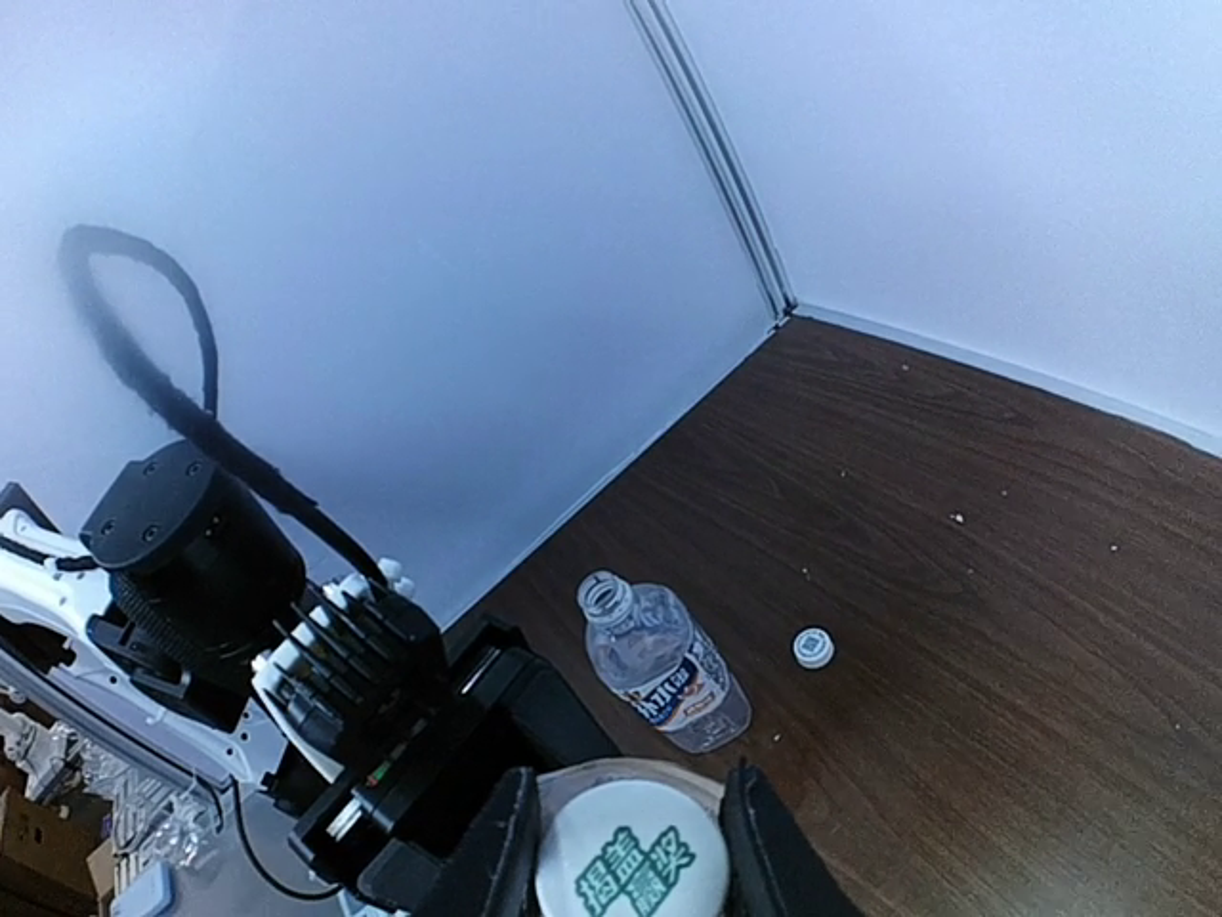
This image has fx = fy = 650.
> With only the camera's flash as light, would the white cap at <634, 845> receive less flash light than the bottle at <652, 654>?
no
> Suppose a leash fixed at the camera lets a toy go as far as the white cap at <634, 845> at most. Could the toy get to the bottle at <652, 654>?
no
